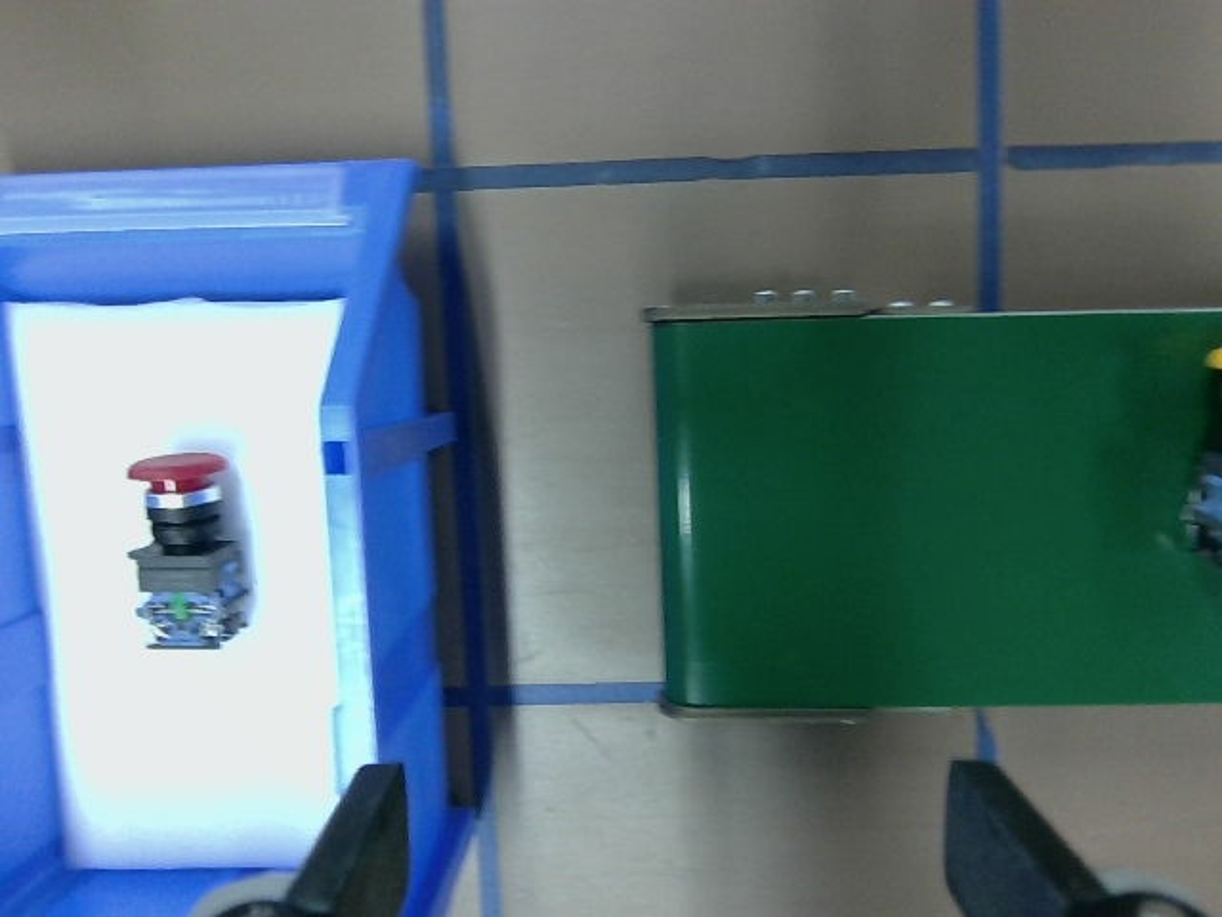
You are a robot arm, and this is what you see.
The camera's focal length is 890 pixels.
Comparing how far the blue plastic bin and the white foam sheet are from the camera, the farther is the white foam sheet.
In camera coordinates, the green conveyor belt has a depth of thirteen inches.
